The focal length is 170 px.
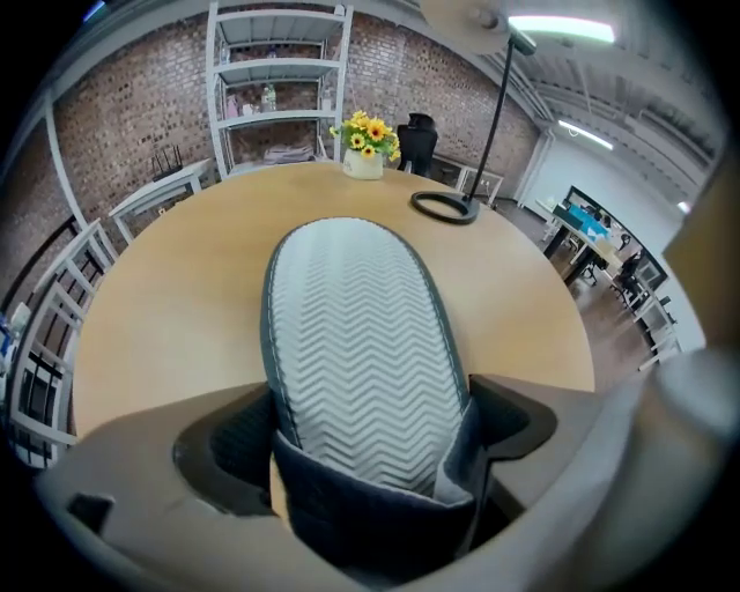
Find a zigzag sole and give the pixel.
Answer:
[360, 347]

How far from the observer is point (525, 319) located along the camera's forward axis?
218 millimetres

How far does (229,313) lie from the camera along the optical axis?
0.166 m

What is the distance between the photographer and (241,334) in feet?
0.506

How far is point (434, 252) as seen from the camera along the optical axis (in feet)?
0.947

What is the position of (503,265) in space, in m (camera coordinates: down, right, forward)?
(-0.060, 0.255, 0.301)

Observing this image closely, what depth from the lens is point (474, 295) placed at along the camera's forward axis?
0.771ft

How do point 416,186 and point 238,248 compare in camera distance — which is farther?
point 416,186

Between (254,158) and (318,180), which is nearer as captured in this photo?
(318,180)

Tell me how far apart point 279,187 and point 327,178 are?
15.9 cm

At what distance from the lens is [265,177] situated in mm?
477

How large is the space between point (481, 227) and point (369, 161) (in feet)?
1.227

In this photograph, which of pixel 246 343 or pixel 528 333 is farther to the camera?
pixel 528 333

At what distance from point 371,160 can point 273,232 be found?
383 millimetres

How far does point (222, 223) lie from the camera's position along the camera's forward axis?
0.278 meters

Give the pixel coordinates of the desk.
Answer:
(152, 312)

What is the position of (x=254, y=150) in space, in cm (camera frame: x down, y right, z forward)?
(-171.6, -143.0, 146.5)

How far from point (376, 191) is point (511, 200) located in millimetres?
7113

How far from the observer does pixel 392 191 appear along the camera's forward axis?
46.4cm
